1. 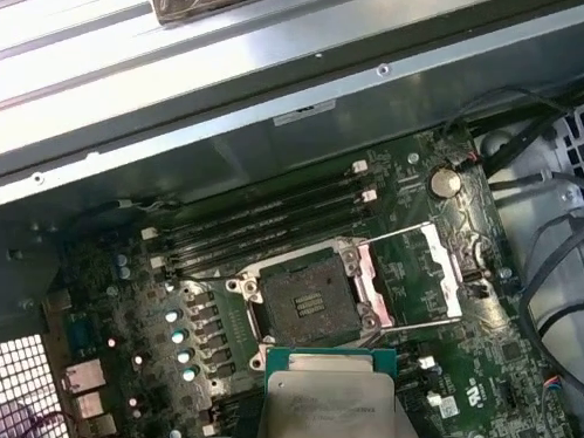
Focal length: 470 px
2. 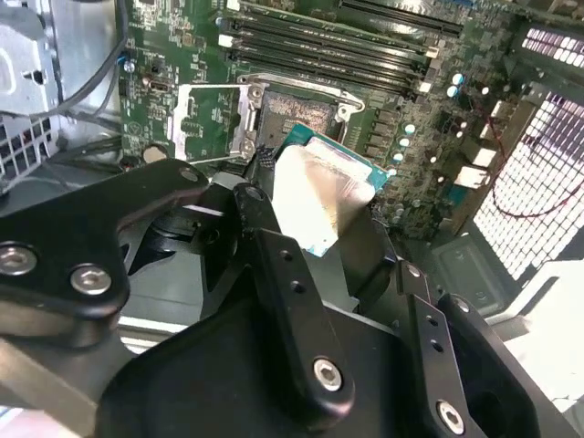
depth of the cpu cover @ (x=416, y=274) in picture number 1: 316 mm
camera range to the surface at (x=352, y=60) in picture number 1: 177 mm
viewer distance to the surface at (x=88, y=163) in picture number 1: 179 mm
